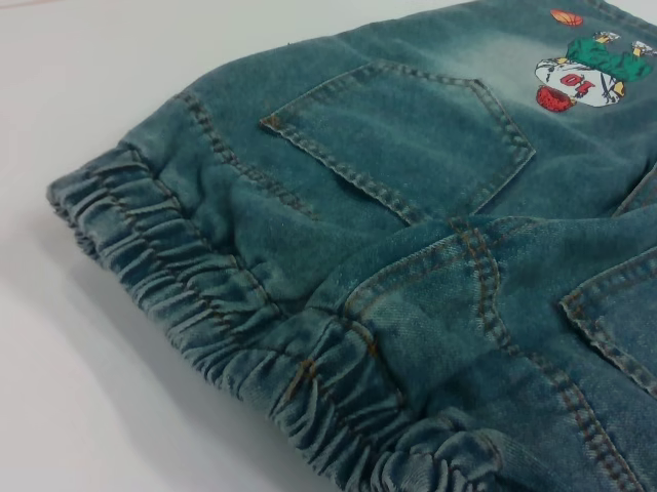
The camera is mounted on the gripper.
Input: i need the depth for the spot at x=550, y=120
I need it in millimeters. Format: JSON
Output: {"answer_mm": 387}
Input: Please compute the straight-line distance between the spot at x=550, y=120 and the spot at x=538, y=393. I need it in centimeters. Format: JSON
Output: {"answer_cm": 21.1}
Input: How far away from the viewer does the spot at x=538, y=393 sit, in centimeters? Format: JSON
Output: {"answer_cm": 23.4}
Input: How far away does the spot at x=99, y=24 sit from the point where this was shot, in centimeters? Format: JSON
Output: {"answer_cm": 39.5}
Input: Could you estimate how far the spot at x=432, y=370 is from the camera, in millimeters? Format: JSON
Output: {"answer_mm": 235}
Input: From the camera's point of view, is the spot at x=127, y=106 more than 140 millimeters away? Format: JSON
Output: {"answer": true}
